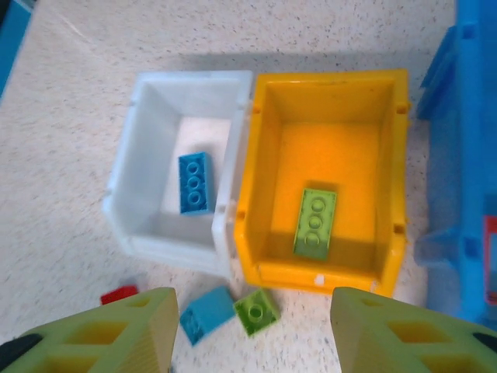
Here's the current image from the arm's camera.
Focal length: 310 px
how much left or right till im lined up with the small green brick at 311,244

right: 56 mm

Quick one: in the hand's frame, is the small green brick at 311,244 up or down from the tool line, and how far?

down: 99 mm

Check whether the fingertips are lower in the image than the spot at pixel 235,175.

yes

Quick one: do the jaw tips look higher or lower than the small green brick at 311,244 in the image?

lower

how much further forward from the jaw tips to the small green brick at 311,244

roughly 164 mm

